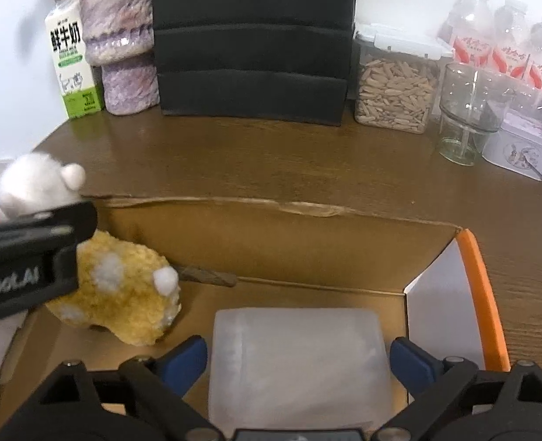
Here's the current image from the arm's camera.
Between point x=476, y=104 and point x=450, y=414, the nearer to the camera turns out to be point x=450, y=414.
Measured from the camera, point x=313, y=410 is 12.5cm away.
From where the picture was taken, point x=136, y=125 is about 43.2cm away.
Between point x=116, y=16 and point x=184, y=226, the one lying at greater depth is point x=116, y=16.
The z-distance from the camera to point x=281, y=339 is 14.7cm.
